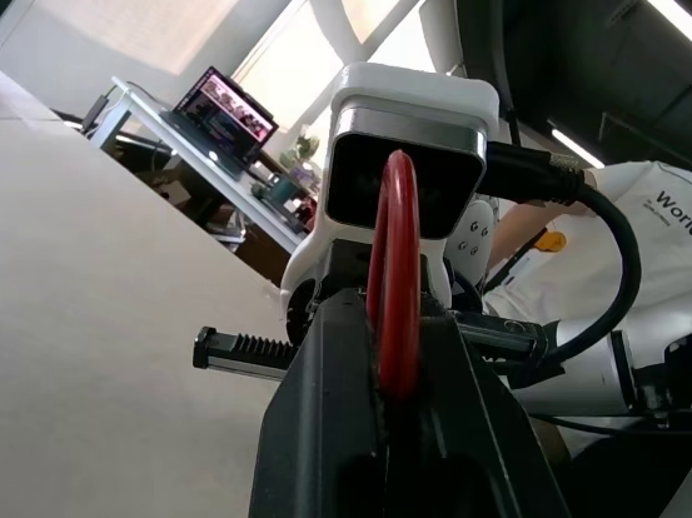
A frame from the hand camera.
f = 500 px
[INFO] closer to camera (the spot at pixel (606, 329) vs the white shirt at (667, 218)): the spot at pixel (606, 329)
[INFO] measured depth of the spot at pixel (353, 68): 14 cm
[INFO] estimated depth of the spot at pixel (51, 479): 20 cm
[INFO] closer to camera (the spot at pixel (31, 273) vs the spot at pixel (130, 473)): the spot at pixel (130, 473)
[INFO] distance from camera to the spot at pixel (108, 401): 26 cm
